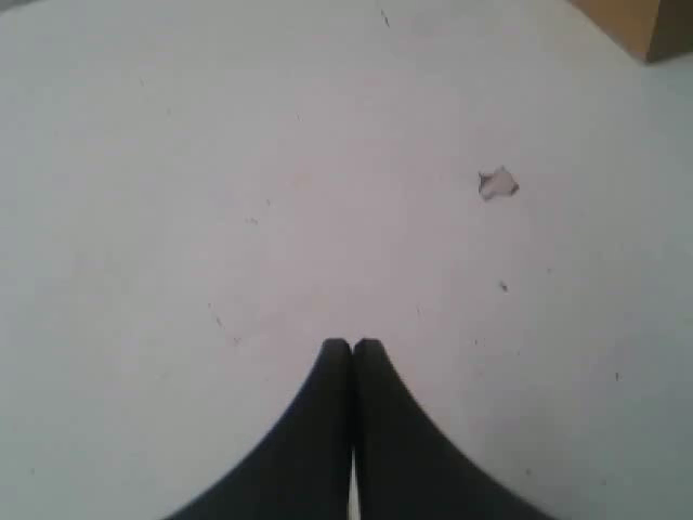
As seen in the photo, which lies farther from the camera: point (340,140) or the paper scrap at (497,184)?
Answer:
Farther: point (340,140)
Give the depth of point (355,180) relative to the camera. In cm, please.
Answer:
Close to 30.7 centimetres.
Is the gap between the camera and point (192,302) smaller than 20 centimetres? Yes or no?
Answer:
No.
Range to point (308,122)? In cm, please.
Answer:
Roughly 35.4 centimetres.
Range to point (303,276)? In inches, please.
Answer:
It's about 10.5 inches away.
